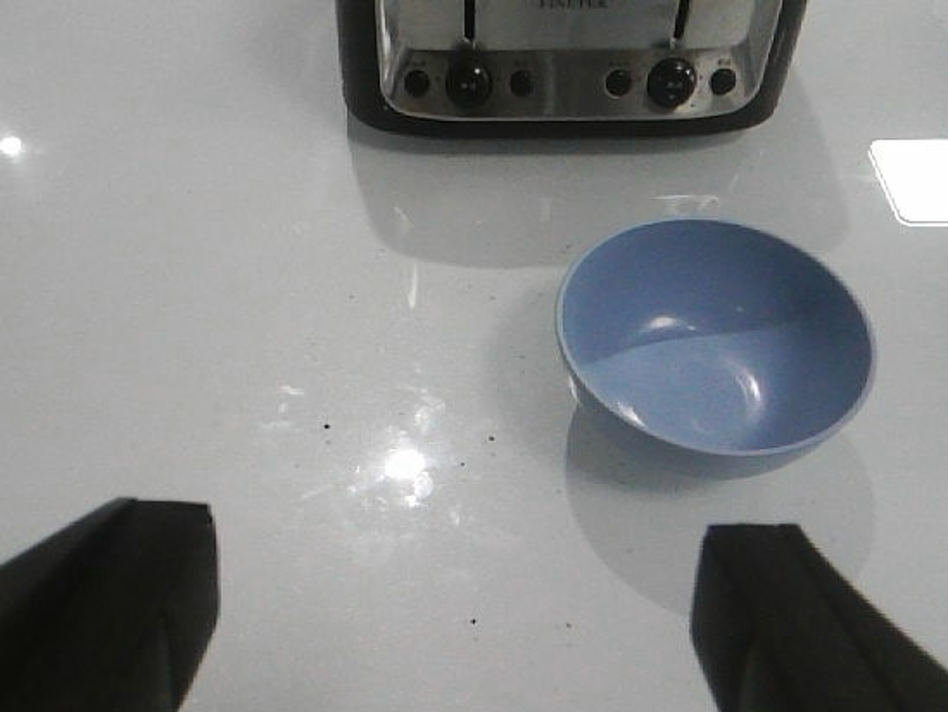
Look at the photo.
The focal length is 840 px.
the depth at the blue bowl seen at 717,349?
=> Roughly 42.2 centimetres from the viewpoint.
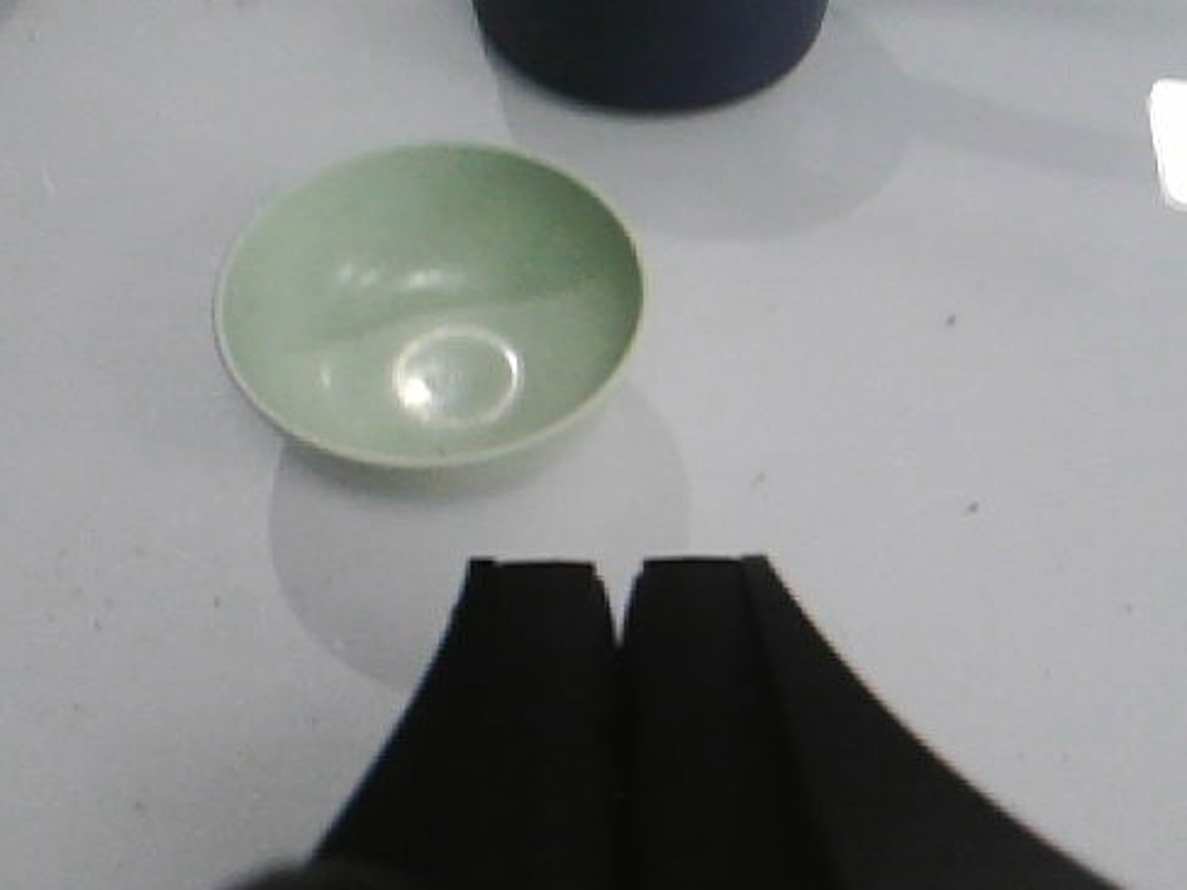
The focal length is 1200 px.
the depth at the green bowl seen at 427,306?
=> Roughly 44.8 centimetres from the viewpoint.
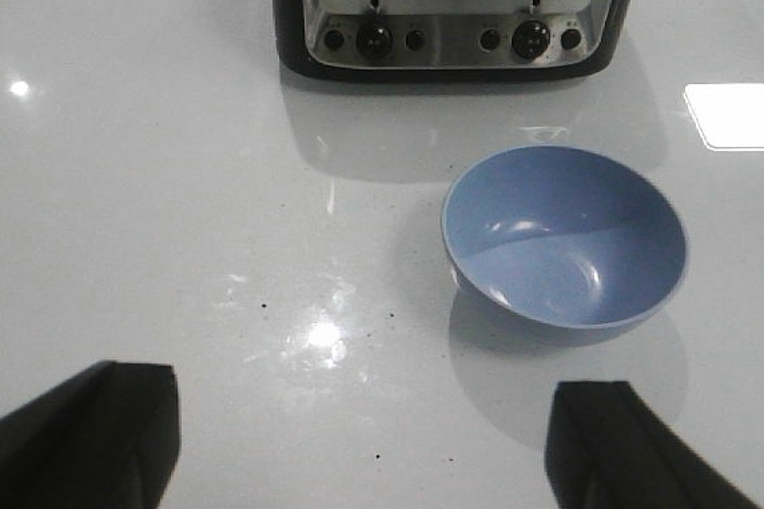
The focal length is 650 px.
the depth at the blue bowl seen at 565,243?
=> Roughly 42.2 centimetres from the viewpoint.
